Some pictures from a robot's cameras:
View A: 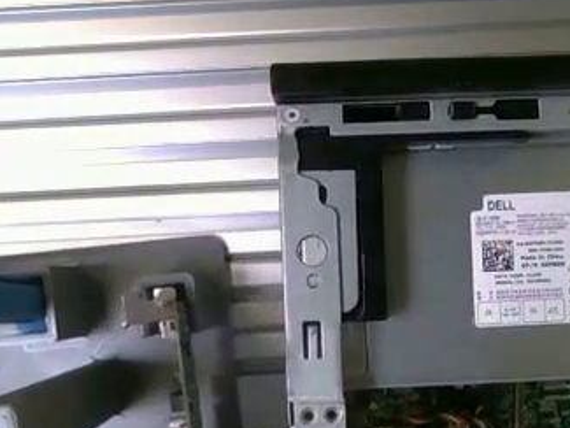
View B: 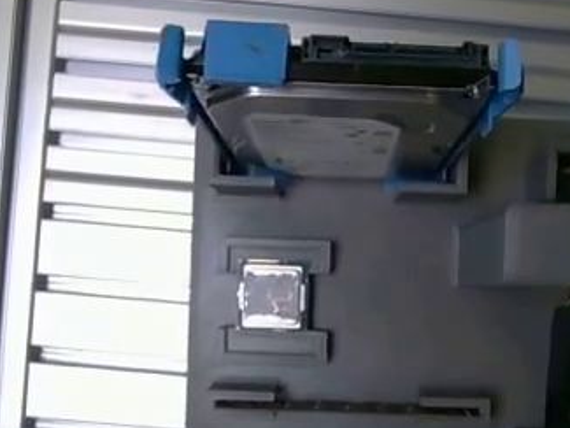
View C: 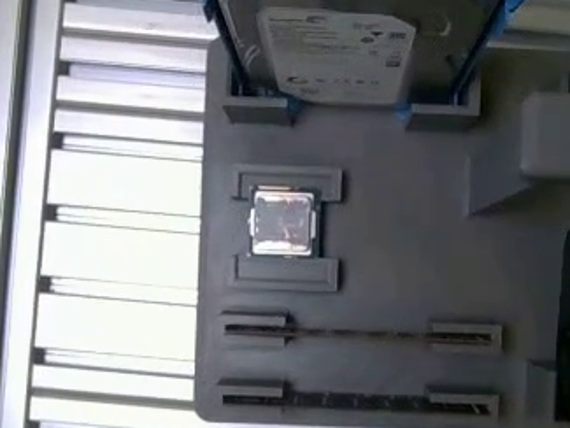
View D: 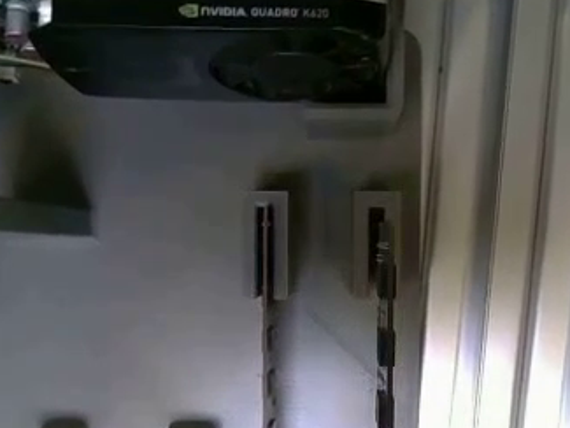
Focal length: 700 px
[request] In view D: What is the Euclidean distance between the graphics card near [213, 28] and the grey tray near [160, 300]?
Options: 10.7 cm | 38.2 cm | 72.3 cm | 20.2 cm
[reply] 10.7 cm
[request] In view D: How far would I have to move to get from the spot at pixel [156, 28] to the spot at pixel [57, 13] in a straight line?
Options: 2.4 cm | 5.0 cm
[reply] 2.4 cm
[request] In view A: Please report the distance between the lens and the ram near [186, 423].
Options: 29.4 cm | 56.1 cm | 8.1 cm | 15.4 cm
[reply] 29.4 cm
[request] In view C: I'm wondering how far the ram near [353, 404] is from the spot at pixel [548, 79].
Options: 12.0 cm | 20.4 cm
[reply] 20.4 cm
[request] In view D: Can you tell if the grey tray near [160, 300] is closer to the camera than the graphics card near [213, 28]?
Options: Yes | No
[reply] No
